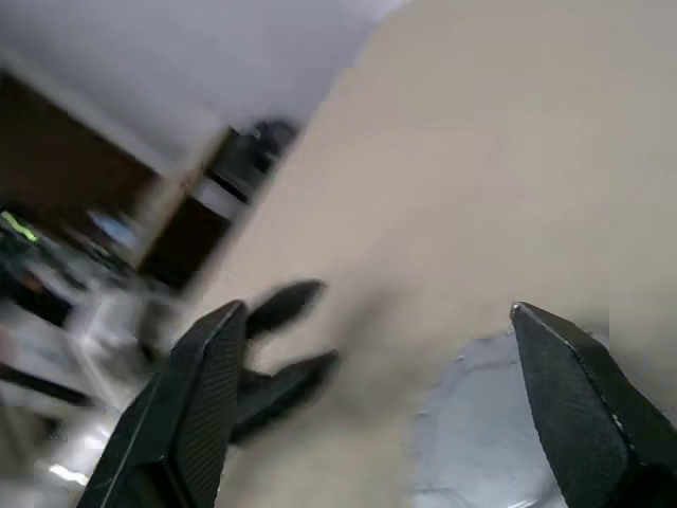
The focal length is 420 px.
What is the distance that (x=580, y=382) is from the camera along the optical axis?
7.4 centimetres

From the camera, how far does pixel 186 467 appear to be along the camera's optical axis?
6.5 cm

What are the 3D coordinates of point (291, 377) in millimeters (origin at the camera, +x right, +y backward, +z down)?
(-20, -203, 60)

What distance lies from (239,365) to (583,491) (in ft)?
0.231

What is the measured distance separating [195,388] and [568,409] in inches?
2.68

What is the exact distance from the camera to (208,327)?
8.8 centimetres

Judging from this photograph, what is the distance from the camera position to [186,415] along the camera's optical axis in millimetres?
67

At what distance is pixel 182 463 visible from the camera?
6.4cm

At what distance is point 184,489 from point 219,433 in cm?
1.5

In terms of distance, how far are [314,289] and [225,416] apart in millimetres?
194

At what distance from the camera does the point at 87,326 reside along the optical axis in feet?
0.730

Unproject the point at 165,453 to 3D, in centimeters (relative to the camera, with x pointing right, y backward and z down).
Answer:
(-2.5, -6.1, 2.9)

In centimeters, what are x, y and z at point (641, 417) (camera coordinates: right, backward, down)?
(4.9, -6.6, 2.6)

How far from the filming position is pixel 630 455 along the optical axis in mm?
61

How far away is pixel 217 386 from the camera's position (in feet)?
0.263

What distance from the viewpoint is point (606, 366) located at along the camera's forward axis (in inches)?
2.93
